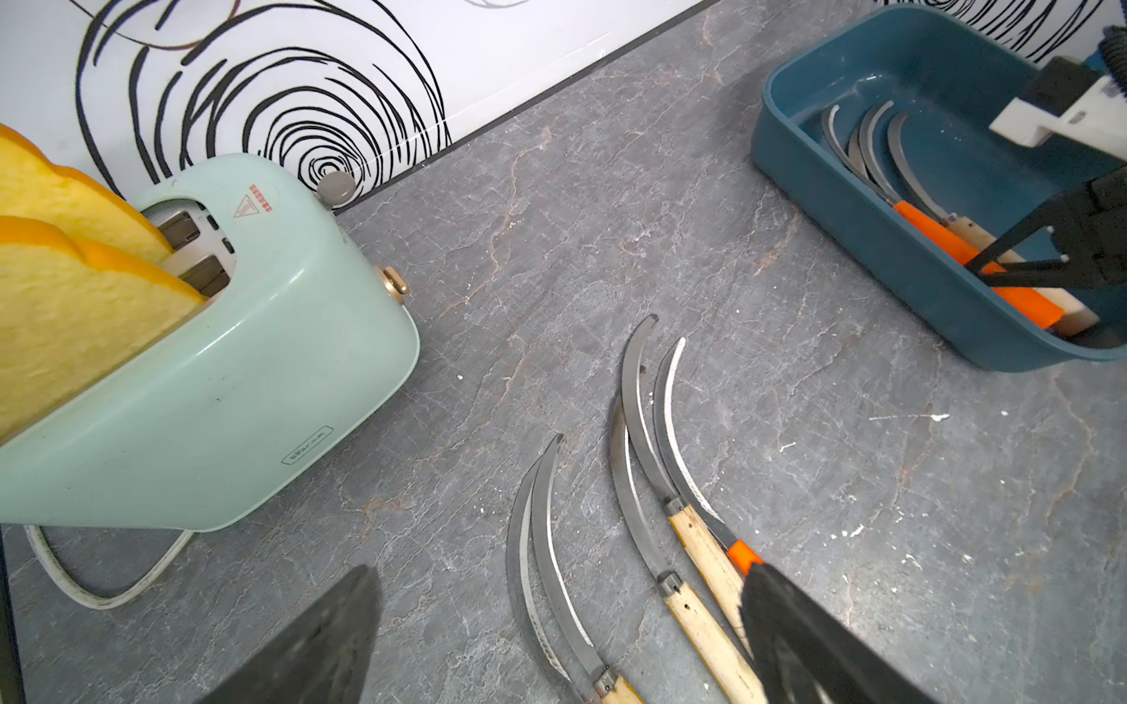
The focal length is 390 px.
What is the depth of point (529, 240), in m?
0.416
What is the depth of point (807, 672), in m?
0.073
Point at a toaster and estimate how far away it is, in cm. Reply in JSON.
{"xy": [201, 426], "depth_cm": 22.5}
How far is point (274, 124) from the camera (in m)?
0.383
